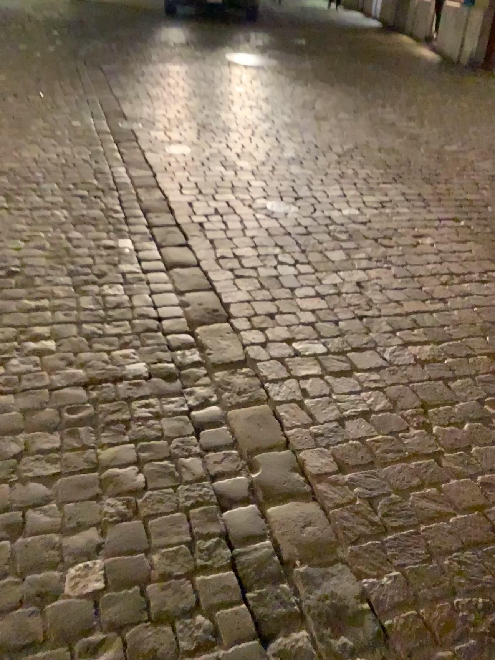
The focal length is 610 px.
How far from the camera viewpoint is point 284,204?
3454 millimetres

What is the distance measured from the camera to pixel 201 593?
137 centimetres

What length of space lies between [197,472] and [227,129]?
11.8 ft

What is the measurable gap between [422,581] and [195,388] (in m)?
0.89

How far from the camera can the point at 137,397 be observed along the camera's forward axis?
6.31ft

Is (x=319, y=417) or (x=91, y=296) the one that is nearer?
(x=319, y=417)

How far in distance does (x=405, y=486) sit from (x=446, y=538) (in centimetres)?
18

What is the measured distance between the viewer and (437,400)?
2016 mm

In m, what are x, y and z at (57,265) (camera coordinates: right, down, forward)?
(-0.81, -0.28, 2.62)

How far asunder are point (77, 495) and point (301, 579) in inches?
23.3

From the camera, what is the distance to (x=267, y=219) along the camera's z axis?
3.26 metres

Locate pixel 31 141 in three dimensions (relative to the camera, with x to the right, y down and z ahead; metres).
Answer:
(-1.45, -1.26, 4.08)

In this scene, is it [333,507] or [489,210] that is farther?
[489,210]

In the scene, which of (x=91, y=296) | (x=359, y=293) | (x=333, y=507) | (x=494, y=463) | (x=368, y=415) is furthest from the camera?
(x=359, y=293)

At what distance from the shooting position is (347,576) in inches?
56.4

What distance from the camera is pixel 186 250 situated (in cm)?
286

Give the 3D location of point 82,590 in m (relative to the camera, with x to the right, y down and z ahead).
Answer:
(-0.35, 0.56, 1.34)

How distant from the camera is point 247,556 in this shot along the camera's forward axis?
146cm

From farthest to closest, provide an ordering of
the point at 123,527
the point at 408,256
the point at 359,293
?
1. the point at 408,256
2. the point at 359,293
3. the point at 123,527

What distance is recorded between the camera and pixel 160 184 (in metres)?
3.59

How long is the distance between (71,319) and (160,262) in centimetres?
60

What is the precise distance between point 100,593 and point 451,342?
1.56 m

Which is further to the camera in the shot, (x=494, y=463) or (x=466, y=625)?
(x=494, y=463)
